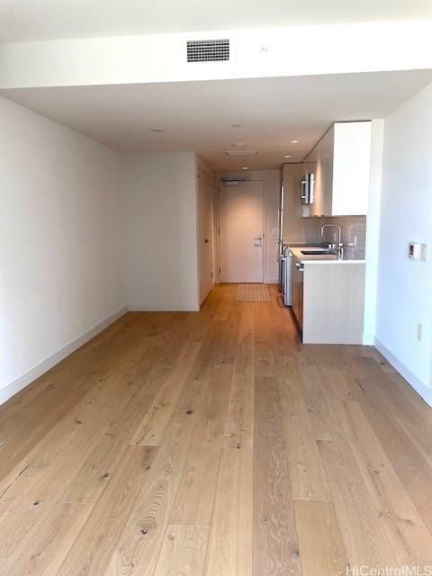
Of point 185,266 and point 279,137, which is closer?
point 279,137

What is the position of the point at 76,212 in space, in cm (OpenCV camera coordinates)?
(-151, -81, 436)

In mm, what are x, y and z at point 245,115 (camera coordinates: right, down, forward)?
(264, -1556, 3635)

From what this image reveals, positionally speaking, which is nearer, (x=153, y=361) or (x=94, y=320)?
(x=153, y=361)

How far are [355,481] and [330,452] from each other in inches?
10.8

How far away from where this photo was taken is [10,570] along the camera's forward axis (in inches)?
63.0

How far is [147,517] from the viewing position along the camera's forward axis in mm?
1874

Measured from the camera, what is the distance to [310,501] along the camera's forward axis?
1.96 metres

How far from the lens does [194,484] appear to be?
2.10m

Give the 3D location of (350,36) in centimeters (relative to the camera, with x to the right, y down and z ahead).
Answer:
(90, -167, 268)

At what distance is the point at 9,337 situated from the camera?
10.4ft

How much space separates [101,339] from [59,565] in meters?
3.20

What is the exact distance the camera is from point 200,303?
20.7 feet

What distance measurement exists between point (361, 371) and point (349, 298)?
953 mm

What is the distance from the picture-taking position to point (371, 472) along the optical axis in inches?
85.7

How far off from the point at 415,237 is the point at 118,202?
3969 mm

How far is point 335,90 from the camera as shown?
3.05 m

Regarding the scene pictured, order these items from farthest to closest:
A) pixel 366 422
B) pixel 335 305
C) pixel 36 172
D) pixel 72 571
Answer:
pixel 335 305 → pixel 36 172 → pixel 366 422 → pixel 72 571

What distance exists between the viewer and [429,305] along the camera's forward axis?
9.82 feet

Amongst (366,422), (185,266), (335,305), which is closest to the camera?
(366,422)

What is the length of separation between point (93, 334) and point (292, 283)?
2833 millimetres

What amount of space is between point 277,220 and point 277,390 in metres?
5.60
